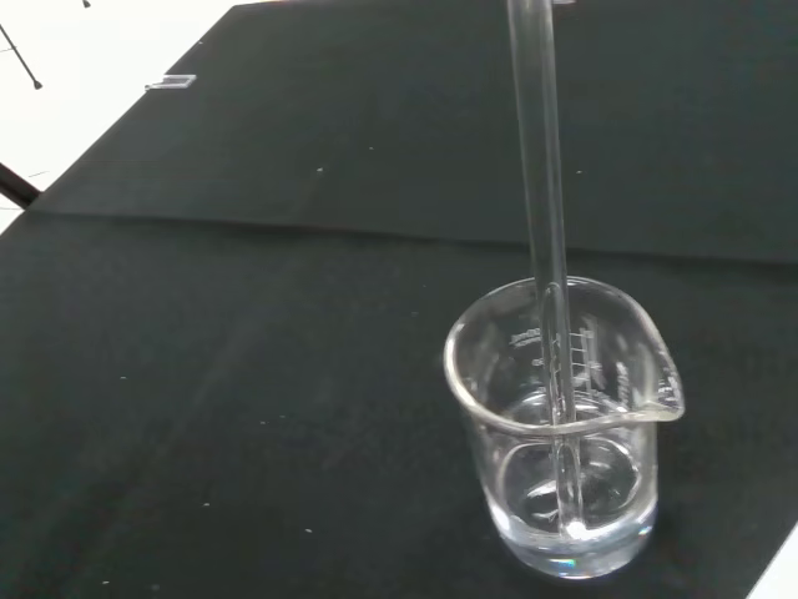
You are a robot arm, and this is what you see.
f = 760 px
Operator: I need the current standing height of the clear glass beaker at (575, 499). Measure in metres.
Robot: It's 0.10 metres tall.
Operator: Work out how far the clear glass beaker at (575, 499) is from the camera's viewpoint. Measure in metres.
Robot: 0.30 metres.
